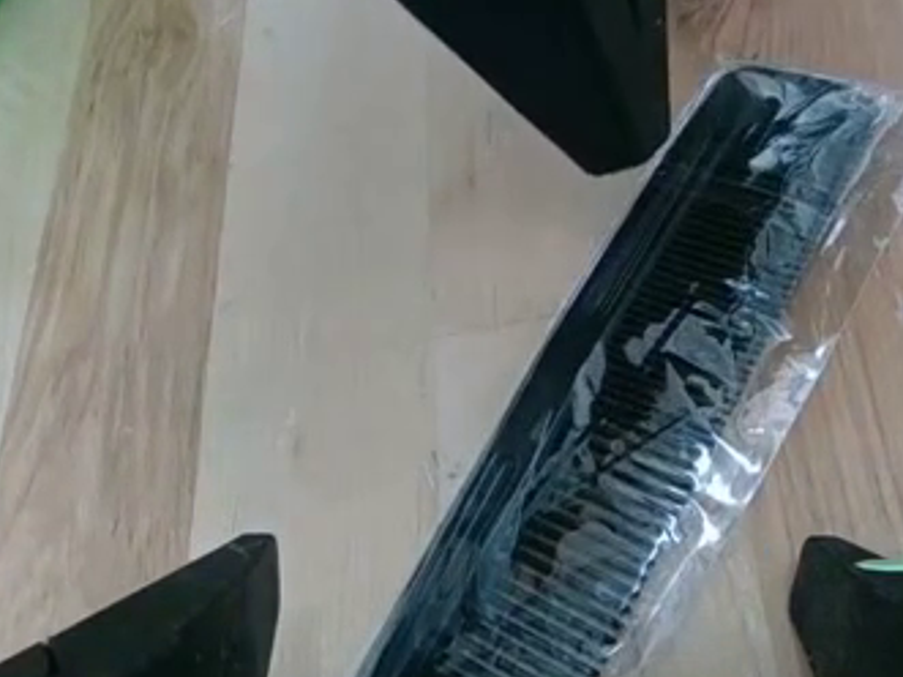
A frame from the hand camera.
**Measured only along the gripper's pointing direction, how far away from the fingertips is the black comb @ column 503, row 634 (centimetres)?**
0.8

